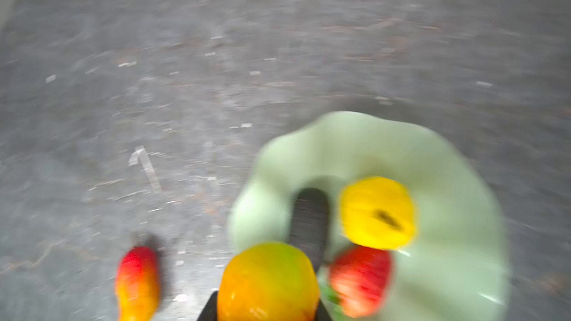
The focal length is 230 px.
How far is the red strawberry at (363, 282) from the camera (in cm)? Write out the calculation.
Actual size ≈ 5.3 cm
Endpoints: (328, 276), (386, 286)
Apparent size = sqrt((386 - 328)^2 + (286 - 276)^2) = 59 px
Distance from the camera = focal length * actual size / apparent size = 230 * 5.3 / 59 = 20.7 cm
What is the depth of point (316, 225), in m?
0.227
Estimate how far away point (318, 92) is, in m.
0.292
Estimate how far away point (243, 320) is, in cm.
7.1
